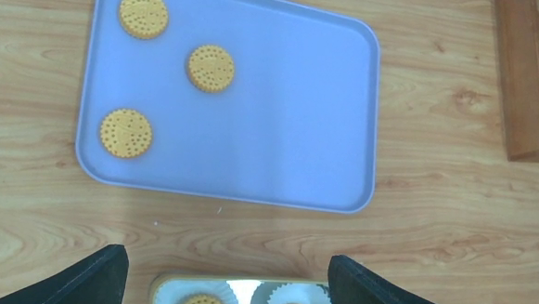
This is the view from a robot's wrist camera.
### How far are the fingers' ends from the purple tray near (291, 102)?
31.9 centimeters

